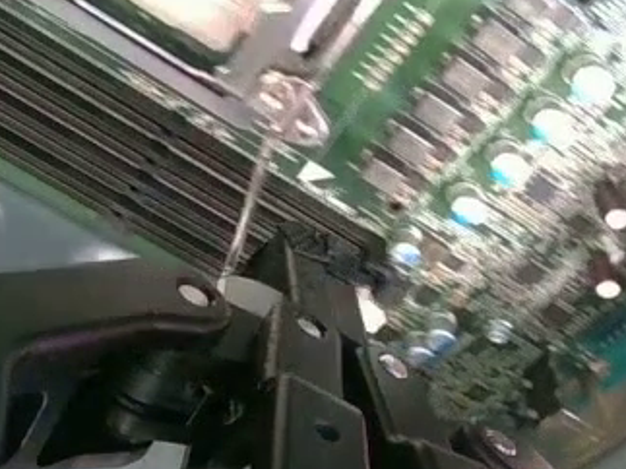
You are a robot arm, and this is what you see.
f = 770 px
Question: Does pixel (111, 311) lie farther from the camera than pixel (456, 388)? True or false?
Answer: False.

Question: Pixel (254, 380) is less than 60 mm from camera, true? True or false?
Answer: False.

Question: Give the depth of pixel (163, 0) relative to the camera. In millimetres, please.
Answer: 176 mm.

Question: Estimate depth: pixel (22, 99). In millimetres, please.
Answer: 198 mm.

Question: I want to know how far pixel (361, 95) is from the camera. In millimetres, please.
Answer: 193 mm.

Question: What is the direct line distance between pixel (613, 175) and pixel (22, 99) in millimetres?
Answer: 151 mm.

Question: Checking: how far is pixel (613, 175) from my camera right now in millimetres?
Answer: 201 mm.

